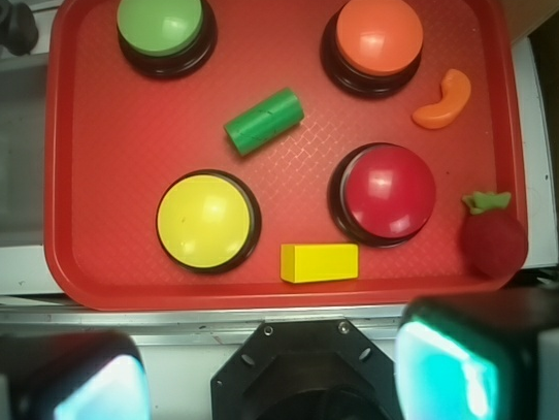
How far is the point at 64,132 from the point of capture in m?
0.289

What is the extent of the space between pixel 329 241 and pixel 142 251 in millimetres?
160

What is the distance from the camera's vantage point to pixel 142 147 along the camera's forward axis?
11.63 inches

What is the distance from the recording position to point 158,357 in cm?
27.9

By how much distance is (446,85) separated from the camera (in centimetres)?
29.6

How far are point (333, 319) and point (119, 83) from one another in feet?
0.905

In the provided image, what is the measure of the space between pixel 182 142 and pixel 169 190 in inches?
2.29

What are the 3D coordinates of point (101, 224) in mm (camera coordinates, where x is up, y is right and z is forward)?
(-12, -153, 287)

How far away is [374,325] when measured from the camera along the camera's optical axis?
10.85 inches

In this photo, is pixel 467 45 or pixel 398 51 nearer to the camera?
pixel 398 51

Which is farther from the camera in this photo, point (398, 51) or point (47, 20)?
point (47, 20)

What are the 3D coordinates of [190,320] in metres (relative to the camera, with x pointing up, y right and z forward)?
(-0.094, -0.076, 0.283)

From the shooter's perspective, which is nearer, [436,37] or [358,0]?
[358,0]

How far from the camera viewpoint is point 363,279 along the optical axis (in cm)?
29.1

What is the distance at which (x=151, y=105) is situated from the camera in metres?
0.300

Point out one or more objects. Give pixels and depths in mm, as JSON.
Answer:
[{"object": "red button", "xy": [386, 192], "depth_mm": 256}, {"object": "tray", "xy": [75, 183], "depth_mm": 290}]

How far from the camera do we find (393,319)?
276 mm

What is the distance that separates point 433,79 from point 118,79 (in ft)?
0.927
